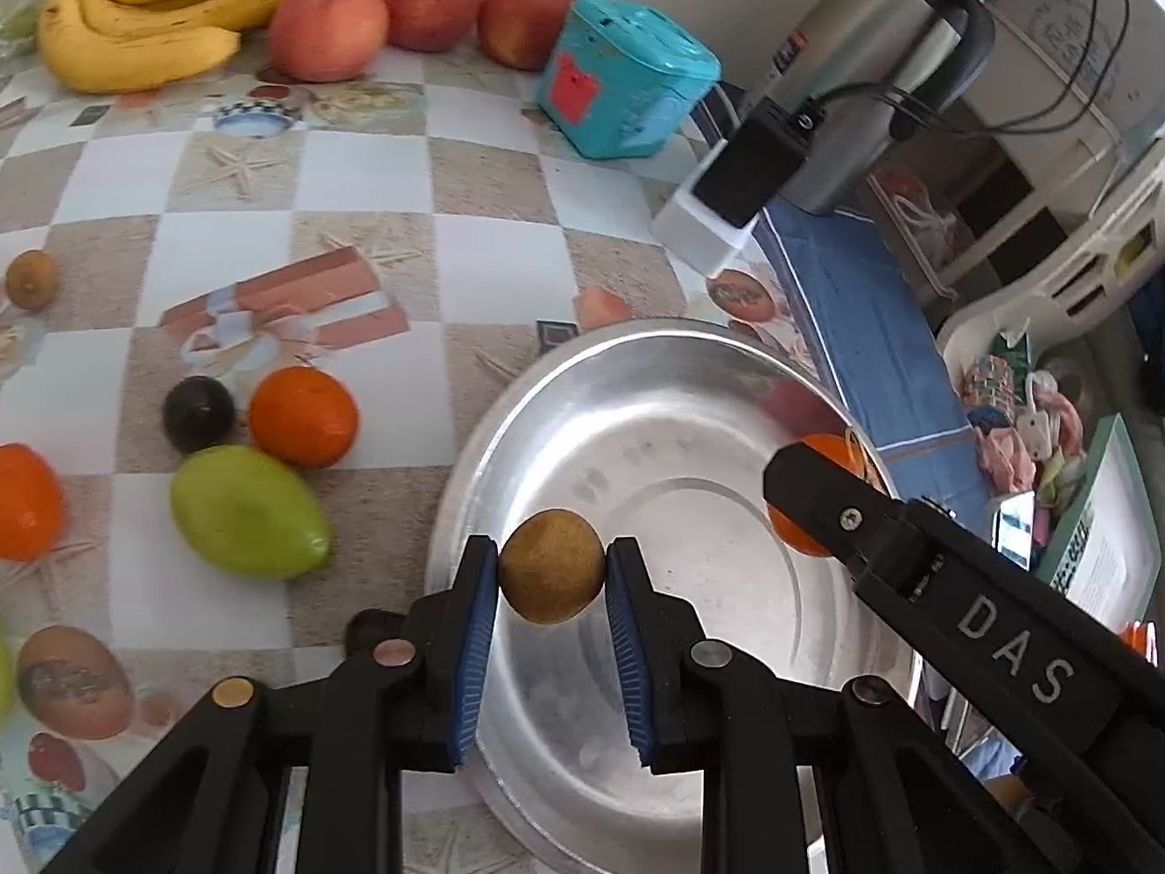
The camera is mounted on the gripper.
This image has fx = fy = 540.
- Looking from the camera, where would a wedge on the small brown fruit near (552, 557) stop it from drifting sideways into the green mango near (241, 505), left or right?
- left
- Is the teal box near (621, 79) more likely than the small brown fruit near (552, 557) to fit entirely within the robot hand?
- no
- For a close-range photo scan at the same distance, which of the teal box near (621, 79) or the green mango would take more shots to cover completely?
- the teal box
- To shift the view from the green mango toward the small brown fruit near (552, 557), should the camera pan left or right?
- right
